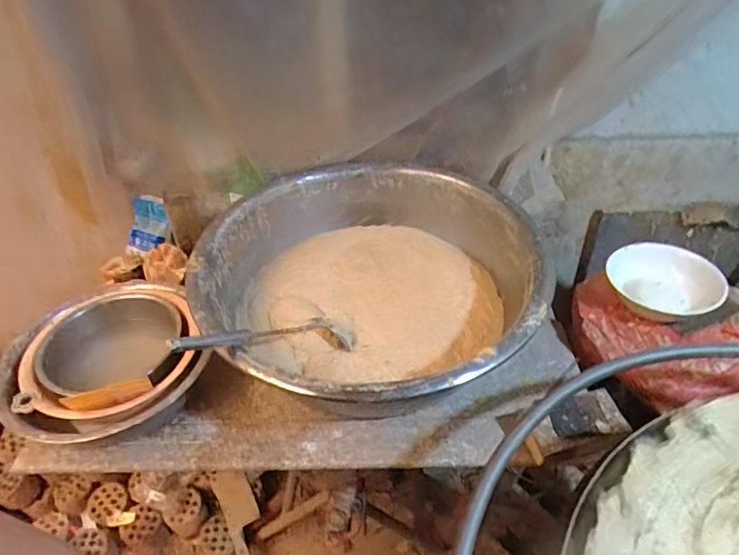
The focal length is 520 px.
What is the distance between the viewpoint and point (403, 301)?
0.989m

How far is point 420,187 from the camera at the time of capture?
3.602 feet

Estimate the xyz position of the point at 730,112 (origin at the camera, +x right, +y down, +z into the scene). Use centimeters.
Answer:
(70.5, -32.2, 101.4)

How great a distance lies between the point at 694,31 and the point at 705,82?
0.110 m

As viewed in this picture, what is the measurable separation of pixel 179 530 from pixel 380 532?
1.674 feet

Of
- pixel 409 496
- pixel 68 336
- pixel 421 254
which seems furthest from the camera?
pixel 409 496

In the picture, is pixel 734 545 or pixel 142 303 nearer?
pixel 734 545

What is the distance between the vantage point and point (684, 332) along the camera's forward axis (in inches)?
34.35

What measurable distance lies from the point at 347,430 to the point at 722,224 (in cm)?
94.2

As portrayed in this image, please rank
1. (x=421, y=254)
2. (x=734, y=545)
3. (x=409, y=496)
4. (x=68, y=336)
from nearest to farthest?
(x=734, y=545) < (x=68, y=336) < (x=421, y=254) < (x=409, y=496)

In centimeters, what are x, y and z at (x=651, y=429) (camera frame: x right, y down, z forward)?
(31.3, 16.9, 57.7)

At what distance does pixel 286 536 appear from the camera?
53.29 inches

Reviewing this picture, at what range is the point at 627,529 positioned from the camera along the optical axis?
0.484m

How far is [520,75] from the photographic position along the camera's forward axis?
38.37 inches

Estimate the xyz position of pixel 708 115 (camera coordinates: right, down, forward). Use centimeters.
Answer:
(66.5, -31.7, 101.9)

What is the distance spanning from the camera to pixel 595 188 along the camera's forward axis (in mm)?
1122

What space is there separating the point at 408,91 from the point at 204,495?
44.64 inches

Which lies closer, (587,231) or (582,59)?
(582,59)

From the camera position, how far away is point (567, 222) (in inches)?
45.85

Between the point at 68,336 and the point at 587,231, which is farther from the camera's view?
the point at 587,231

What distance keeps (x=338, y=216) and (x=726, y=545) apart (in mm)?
866

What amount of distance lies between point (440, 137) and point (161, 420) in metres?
0.760

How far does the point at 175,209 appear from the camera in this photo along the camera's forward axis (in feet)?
3.577
